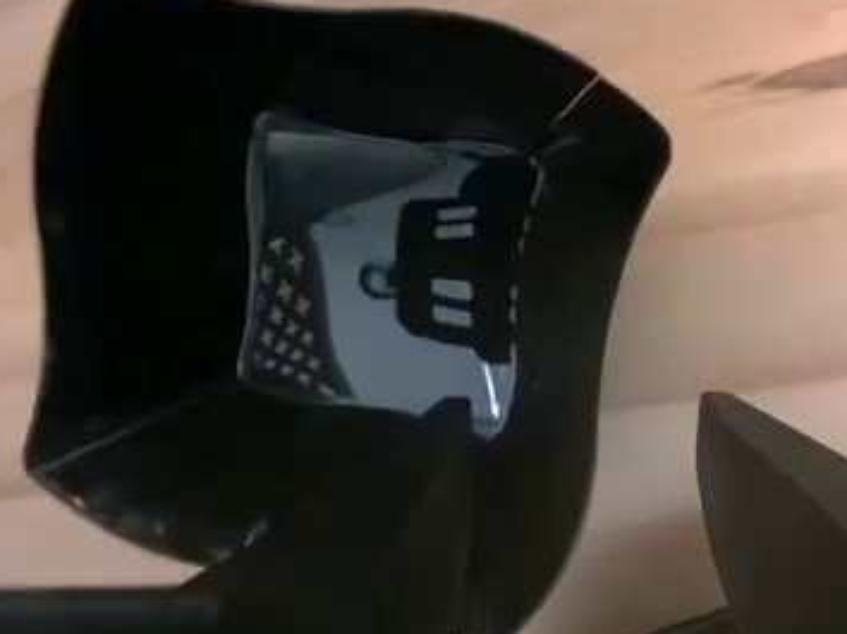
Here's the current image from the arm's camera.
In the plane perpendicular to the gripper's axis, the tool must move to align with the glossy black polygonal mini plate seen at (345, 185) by 4cm to the left and 3cm up.
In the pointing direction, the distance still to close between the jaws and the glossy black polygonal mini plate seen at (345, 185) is 4cm.
